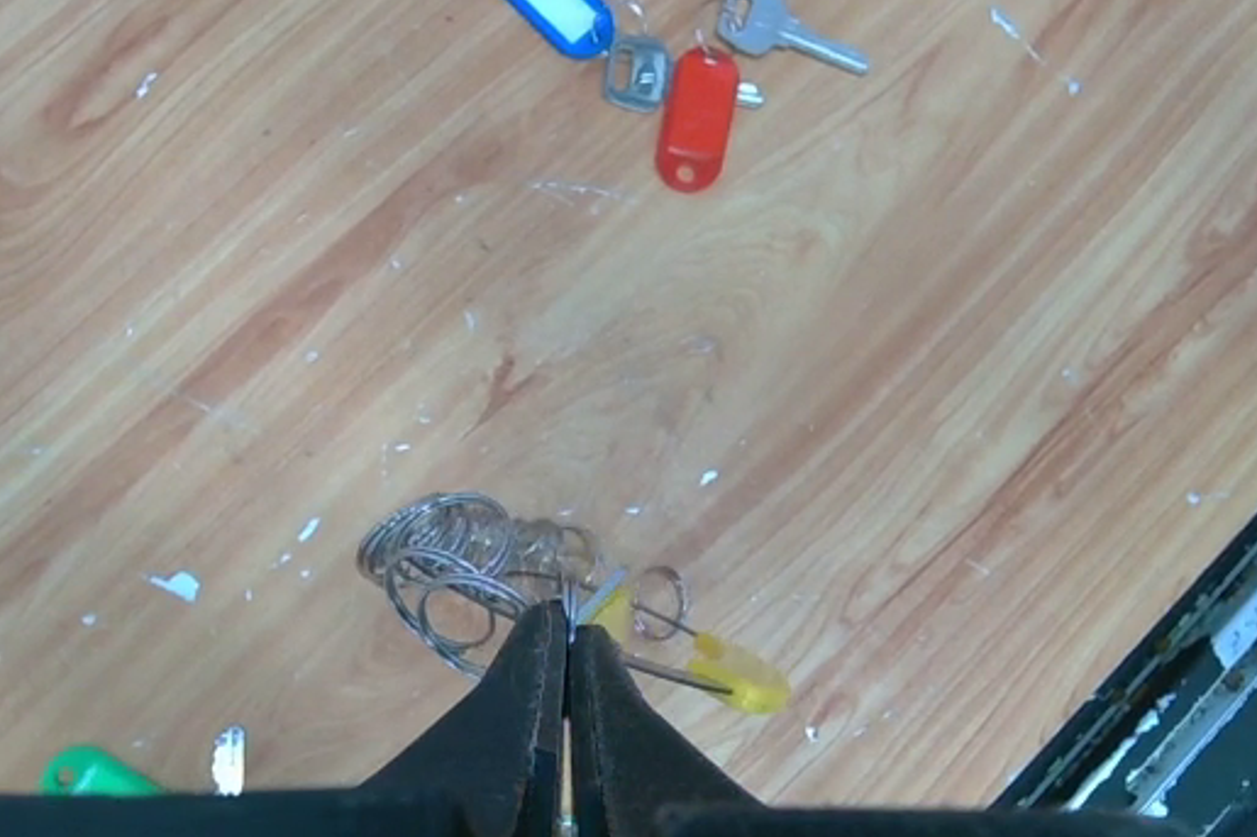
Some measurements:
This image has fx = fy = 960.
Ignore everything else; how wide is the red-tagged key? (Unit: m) About 0.021 metres.
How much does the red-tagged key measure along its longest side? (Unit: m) Roughly 0.047 metres.
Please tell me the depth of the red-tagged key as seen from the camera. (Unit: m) Looks like 0.309 metres.
